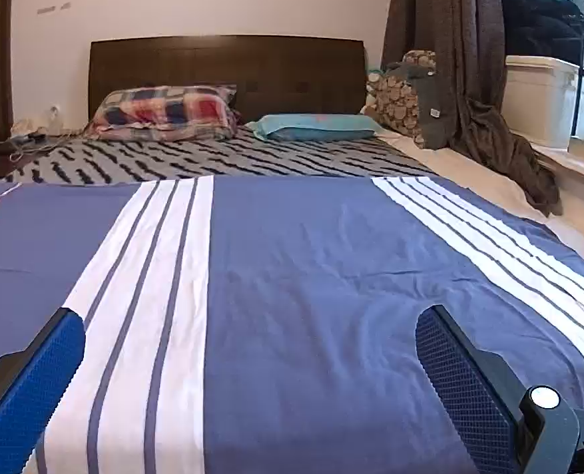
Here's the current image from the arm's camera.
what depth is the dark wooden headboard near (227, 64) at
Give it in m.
Roughly 1.97 metres from the viewpoint.

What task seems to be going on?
The gripper seems to be spreading or straightening bedding on a bed, though it isn't clearly holding anything.

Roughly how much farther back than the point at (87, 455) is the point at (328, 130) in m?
The point at (328, 130) is farther by 1.46 metres.

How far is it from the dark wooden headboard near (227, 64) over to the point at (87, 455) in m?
Around 2.01 metres.

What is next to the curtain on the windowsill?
A white plastic bin is on the windowsill next to the curtain.

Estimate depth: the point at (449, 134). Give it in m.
1.63 metres or so.

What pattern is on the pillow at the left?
It has a plaid pattern with red, white and dark blue.

